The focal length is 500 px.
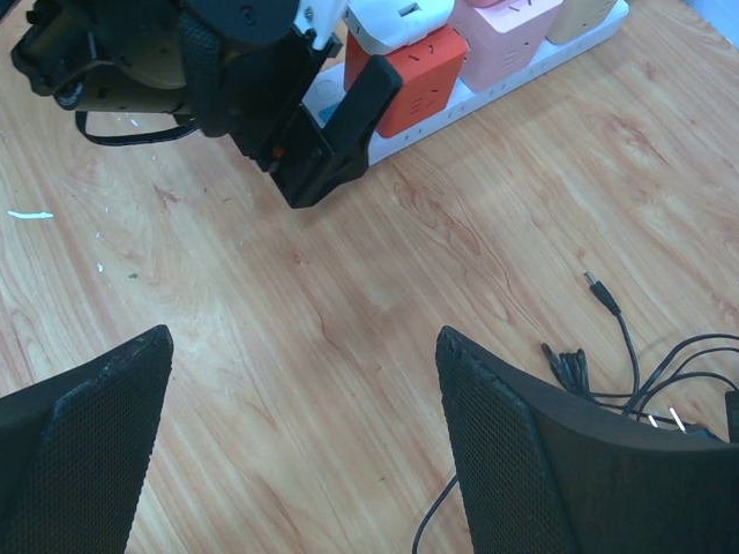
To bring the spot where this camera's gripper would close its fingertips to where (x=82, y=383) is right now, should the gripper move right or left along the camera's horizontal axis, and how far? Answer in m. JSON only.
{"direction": "left", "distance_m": 0.036}

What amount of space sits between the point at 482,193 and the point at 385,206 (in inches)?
3.04

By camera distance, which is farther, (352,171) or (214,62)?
(352,171)

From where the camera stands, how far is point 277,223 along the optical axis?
0.366m

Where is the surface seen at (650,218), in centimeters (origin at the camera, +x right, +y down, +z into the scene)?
(21.6, -4.5, 40.4)

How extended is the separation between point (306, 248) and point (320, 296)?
0.038m

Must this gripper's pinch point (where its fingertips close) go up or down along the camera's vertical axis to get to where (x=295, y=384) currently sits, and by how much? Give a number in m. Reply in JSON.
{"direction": "down", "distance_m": 0.053}

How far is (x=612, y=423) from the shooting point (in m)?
0.083

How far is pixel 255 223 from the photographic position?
36.4cm

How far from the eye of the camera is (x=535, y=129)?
0.421 m

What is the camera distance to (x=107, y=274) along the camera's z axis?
33.6 cm

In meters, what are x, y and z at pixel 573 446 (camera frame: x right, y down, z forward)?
(0.028, 0.023, 0.071)

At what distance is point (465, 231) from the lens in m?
0.381

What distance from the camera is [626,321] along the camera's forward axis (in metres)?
0.372

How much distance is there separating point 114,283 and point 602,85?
430 mm

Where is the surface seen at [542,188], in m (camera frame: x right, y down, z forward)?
(0.134, -0.069, 0.403)

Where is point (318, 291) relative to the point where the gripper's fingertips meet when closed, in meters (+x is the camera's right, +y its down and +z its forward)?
(-0.017, -0.008, 0.204)

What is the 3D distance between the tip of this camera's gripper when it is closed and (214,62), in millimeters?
102

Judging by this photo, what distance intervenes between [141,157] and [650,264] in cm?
39.6

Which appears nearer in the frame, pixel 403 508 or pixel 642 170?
pixel 403 508

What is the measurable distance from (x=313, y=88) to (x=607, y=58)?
272mm

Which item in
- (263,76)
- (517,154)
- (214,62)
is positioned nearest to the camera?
(214,62)

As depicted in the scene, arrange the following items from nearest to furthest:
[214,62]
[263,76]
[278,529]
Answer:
[214,62] < [263,76] < [278,529]

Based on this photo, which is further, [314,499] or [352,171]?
[352,171]

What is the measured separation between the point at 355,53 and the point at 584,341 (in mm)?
253

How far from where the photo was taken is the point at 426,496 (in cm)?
31.4

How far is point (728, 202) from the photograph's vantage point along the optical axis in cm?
41.7
